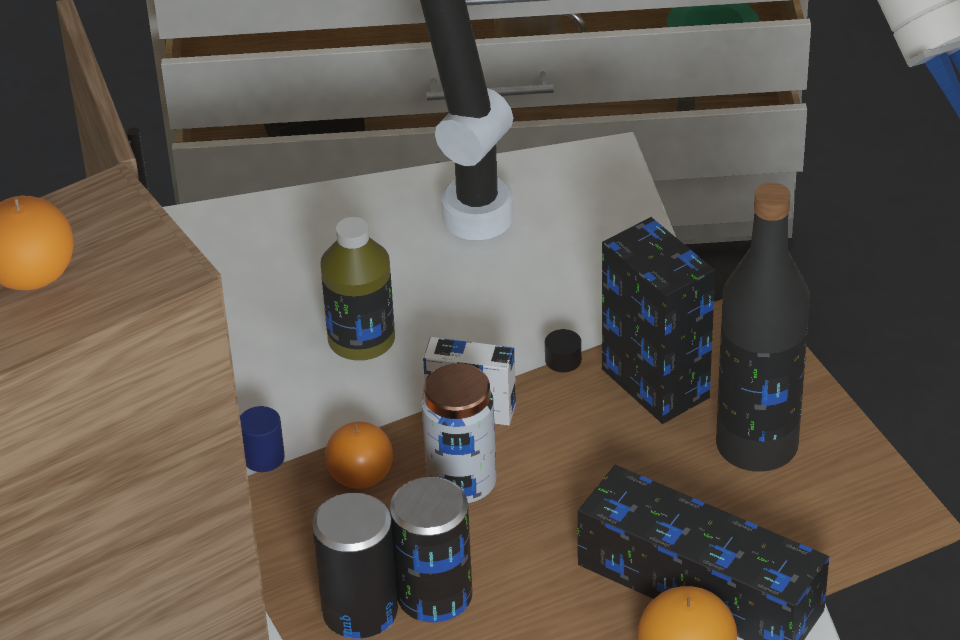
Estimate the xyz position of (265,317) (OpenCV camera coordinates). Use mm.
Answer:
(-210, -2, 2555)

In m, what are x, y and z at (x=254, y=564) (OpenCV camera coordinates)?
(-0.188, 0.204, 2.181)

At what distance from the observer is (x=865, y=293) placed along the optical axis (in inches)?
139.35

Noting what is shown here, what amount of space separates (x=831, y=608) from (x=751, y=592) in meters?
0.972

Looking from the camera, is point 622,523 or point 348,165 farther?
point 348,165

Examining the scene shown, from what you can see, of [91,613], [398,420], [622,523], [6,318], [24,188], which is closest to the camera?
[6,318]

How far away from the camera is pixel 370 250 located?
2443mm

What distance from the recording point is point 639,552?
224.6cm

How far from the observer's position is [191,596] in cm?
215.9

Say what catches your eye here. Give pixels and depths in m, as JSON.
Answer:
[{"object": "cylinder", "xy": [262, 438], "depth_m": 2.370}, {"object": "box", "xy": [657, 319], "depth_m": 2.350}]

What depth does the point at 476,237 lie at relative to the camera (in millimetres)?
2620

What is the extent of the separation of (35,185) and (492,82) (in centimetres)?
85.7

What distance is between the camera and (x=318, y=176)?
10.766 feet

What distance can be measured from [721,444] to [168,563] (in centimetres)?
55.3

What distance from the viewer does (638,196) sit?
267.0 cm

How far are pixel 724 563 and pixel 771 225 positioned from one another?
28.8 centimetres

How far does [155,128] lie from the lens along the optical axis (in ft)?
12.609

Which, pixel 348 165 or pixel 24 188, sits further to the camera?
pixel 24 188
